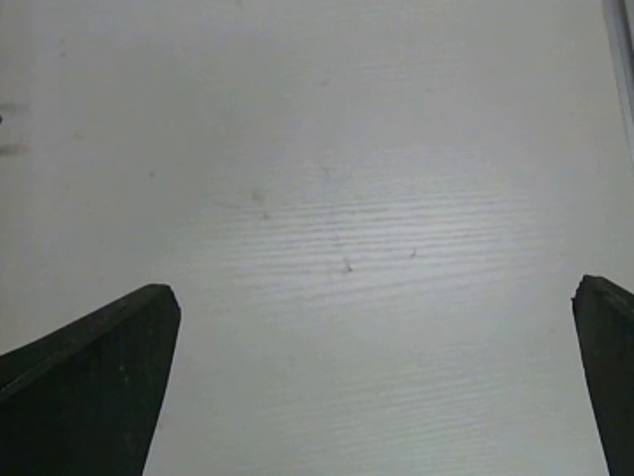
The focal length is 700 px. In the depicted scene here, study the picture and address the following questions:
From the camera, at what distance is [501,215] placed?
39.7 centimetres

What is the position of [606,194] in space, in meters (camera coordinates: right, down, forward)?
(0.173, -0.026, 0.398)

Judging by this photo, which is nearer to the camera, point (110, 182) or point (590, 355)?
point (590, 355)

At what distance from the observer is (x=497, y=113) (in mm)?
407

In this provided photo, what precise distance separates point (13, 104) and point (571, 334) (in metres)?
0.343

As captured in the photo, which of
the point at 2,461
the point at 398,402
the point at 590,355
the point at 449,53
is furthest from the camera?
the point at 449,53

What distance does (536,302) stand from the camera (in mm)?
388

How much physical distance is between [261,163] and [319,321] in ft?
0.315

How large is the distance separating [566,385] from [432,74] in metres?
0.196

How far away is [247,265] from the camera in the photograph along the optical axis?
39.3cm

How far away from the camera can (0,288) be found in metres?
0.394

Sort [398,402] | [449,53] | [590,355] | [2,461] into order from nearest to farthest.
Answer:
[2,461] < [590,355] < [398,402] < [449,53]

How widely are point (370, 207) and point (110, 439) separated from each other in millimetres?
290

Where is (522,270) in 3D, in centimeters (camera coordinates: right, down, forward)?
(11.8, 1.9, 39.1)

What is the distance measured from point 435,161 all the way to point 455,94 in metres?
0.044

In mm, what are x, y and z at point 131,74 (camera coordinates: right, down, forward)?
(-106, -95, 414)

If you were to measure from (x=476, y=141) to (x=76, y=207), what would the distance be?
0.230m

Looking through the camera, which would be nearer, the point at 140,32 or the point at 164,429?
the point at 164,429

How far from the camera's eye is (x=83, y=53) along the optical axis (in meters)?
0.416

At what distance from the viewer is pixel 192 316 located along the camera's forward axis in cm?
38.9

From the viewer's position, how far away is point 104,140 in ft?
1.338

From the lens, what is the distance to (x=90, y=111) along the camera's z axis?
0.411m

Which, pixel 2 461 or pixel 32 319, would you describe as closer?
pixel 2 461
